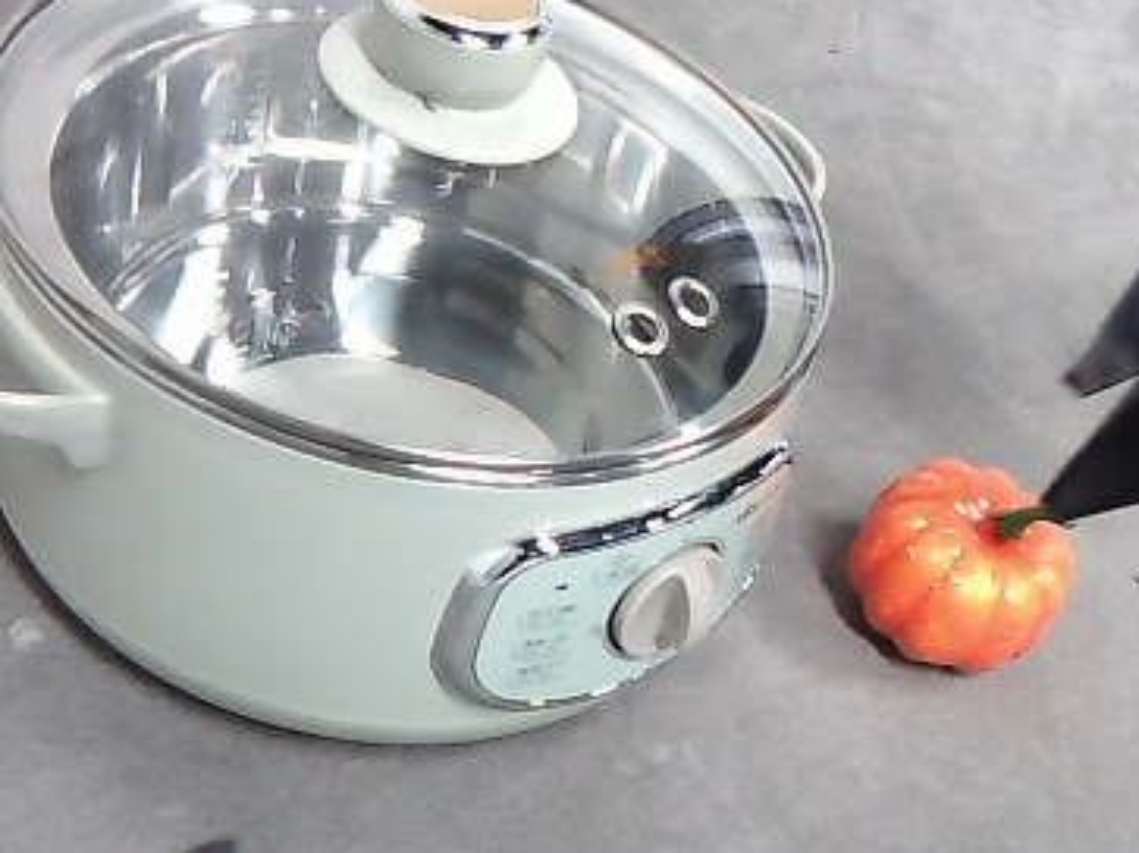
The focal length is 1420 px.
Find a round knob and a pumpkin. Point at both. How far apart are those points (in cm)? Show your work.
Round knob: at (673, 603), depth ≈ 39.8 cm
Pumpkin: at (958, 556), depth ≈ 50.8 cm
Difference across the image ≈ 9.9 cm
Depth difference = 50.8 − 39.8 = 11.0 cm
Total distance = √(difference across the image² + depth difference²) = √(9.9² + 11.0²) = 14.8 cm
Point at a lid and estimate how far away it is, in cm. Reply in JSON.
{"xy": [440, 274], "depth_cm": 51.5}
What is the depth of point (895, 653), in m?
0.538
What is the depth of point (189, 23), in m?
0.436
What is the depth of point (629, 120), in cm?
48.7
